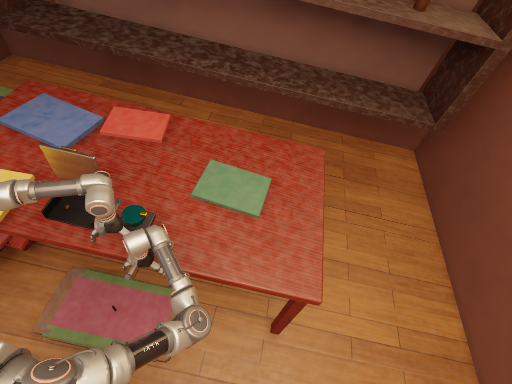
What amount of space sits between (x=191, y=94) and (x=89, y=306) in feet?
7.589

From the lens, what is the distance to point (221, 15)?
2192mm

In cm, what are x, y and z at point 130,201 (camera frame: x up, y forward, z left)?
(-4.6, 138.3, 60.4)

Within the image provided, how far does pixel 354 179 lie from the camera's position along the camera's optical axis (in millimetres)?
2803

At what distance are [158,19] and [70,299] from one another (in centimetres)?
211.9

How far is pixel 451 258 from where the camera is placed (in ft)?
7.548

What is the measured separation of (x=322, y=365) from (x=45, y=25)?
297.0 cm

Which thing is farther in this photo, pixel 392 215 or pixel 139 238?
pixel 392 215

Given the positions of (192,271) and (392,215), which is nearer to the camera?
(192,271)

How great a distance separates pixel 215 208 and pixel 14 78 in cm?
297.8

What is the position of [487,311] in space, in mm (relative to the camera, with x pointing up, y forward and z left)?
(-781, 1879, -1513)

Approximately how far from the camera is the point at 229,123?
3.031 m

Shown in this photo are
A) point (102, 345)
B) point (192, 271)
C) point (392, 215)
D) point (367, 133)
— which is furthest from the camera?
point (367, 133)

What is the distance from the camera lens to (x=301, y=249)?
53.89 inches

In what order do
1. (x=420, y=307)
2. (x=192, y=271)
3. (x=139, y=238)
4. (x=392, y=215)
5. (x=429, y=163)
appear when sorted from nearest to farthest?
(x=139, y=238), (x=192, y=271), (x=420, y=307), (x=392, y=215), (x=429, y=163)

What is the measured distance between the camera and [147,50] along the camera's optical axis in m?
2.075

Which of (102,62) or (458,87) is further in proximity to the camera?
(102,62)

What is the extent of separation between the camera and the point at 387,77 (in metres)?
2.335

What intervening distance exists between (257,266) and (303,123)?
2292 millimetres

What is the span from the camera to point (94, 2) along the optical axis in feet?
7.464

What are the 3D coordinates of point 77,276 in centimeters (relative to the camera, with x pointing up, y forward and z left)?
(-52.4, 178.5, 110.8)

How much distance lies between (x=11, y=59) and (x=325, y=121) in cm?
347.6

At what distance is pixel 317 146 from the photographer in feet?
9.929
